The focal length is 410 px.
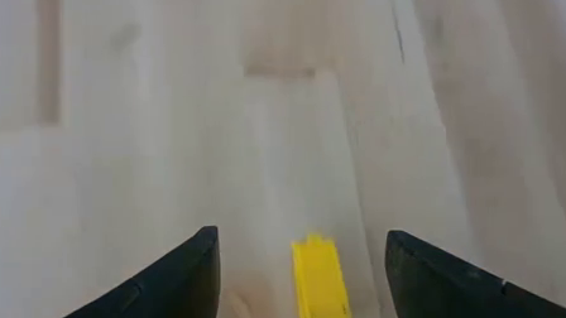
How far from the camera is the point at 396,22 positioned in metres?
0.168

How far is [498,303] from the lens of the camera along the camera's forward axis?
6.6 cm

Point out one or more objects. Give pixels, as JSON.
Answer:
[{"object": "small yellow stapler remover", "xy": [321, 288]}]

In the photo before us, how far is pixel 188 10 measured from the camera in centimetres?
16.4

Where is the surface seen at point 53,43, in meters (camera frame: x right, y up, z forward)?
(-0.089, 0.045, 0.156)

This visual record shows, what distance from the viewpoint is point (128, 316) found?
58mm

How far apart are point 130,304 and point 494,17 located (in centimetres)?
17.5

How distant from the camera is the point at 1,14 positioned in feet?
0.519

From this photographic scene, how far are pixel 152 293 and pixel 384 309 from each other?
92 millimetres

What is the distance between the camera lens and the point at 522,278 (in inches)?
5.53

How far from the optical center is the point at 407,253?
91 mm

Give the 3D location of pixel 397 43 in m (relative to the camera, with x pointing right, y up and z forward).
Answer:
(0.045, 0.045, 0.165)

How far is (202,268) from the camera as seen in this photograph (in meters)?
0.082
